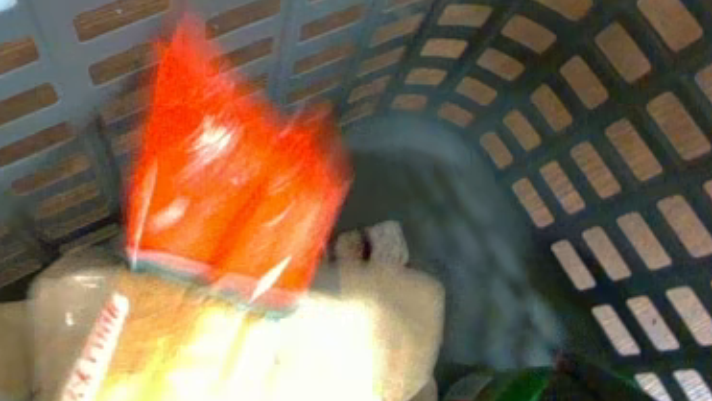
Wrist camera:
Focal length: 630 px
From the viewpoint of this photo, the surface at x=58, y=16 is 6 inches away.
Between the surface at x=597, y=148 and the surface at x=545, y=223, the one lying at greater depth is the surface at x=545, y=223.
Relative to the camera, the surface at x=540, y=131 sits at a depth of 12 inches.
The surface at x=96, y=221 lies at roughly 10 inches from the camera.
Going straight from the surface at x=96, y=221 to the surface at x=545, y=223 covers 8 inches.
Judging by eye, the surface at x=609, y=317 is 12 inches from the camera.
